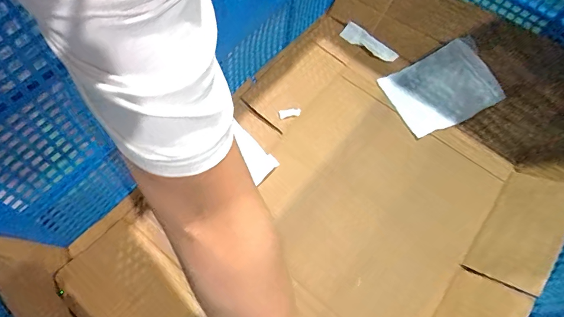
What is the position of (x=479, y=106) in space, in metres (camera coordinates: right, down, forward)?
(0.324, -0.087, 0.648)

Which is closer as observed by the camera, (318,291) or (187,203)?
(187,203)

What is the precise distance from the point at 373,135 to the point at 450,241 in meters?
0.200

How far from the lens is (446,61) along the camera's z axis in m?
0.661

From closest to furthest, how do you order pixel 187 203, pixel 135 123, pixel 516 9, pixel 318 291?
pixel 135 123
pixel 187 203
pixel 318 291
pixel 516 9

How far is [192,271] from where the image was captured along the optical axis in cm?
28.1

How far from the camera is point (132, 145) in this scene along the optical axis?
200 millimetres

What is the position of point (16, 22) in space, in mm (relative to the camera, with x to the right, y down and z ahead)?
(-180, -93, 247)

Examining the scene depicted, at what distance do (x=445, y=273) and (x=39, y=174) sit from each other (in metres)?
0.535

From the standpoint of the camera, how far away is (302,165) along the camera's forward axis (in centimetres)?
63.2

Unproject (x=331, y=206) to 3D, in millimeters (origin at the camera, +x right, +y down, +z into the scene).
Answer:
(76, 74, 611)

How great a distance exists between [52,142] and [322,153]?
1.328 ft

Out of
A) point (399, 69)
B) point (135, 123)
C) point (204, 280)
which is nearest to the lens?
point (135, 123)

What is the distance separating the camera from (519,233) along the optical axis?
597 millimetres

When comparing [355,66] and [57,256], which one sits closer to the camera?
[57,256]

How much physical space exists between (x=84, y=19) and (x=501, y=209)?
62.7cm

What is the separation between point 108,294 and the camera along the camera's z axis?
50.1cm

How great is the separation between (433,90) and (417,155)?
0.120m

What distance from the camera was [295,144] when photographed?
0.642 meters

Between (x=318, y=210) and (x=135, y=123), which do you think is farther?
(x=318, y=210)

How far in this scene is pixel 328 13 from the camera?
740 millimetres

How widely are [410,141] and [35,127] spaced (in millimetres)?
542

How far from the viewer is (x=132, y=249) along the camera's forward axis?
54.1 cm
